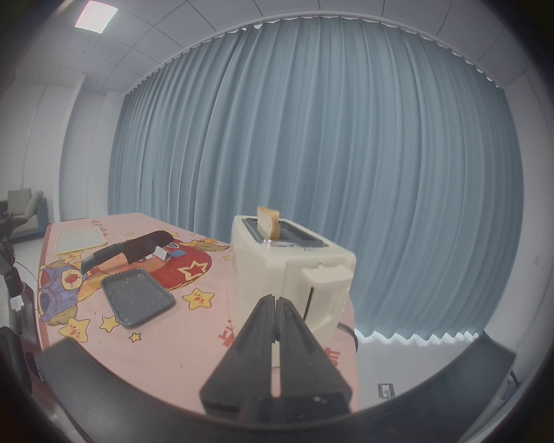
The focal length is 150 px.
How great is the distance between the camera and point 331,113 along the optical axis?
0.83 meters

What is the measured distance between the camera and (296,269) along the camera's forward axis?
123 millimetres

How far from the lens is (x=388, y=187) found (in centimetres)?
78.2

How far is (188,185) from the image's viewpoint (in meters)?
1.19

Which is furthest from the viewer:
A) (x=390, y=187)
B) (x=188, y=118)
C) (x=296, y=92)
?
(x=188, y=118)

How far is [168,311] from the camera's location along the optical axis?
0.638ft

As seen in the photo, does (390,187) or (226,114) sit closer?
(390,187)

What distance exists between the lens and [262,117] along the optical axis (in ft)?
3.10

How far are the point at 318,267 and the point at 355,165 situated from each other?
3.069 ft

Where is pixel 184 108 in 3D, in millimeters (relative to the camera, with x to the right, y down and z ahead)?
(-930, -1141, 1134)

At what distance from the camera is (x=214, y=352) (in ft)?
0.50

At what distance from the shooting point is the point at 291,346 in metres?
0.05

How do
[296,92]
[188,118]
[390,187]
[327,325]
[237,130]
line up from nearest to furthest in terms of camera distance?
[327,325], [390,187], [296,92], [237,130], [188,118]

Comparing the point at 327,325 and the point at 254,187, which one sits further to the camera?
the point at 254,187

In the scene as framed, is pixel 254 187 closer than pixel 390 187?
No

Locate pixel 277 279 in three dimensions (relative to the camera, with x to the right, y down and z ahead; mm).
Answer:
(0, 48, 119)

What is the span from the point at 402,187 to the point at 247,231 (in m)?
1.01

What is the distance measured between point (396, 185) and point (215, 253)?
1.03 m

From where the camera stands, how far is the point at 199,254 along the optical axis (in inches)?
16.96

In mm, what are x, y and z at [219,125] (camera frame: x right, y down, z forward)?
(-470, -786, 1054)

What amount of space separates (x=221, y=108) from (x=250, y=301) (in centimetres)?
141.5

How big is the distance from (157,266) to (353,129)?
1167 mm

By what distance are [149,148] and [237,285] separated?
217.8cm
